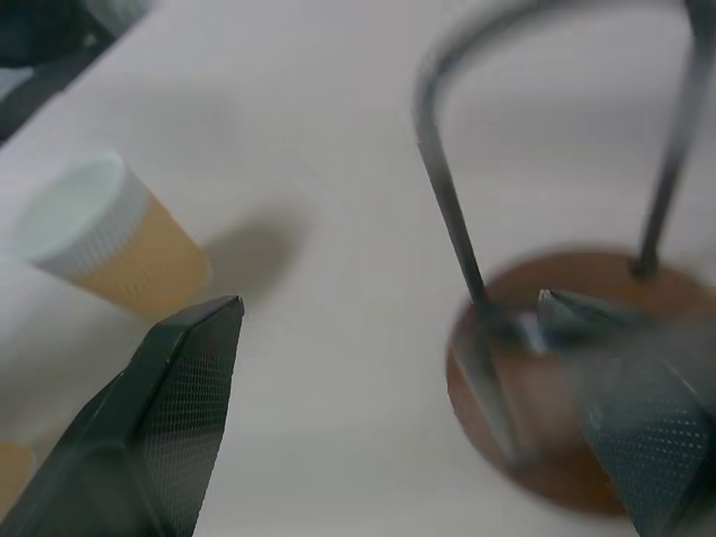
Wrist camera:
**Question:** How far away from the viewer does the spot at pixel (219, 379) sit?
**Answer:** 85 mm

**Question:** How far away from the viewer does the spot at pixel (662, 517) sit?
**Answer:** 68 mm

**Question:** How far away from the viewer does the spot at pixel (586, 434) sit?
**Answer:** 86 mm

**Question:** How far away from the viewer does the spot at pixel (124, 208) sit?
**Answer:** 226 mm

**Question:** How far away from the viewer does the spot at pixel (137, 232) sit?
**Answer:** 234 mm

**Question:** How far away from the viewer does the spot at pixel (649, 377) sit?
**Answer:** 69 mm

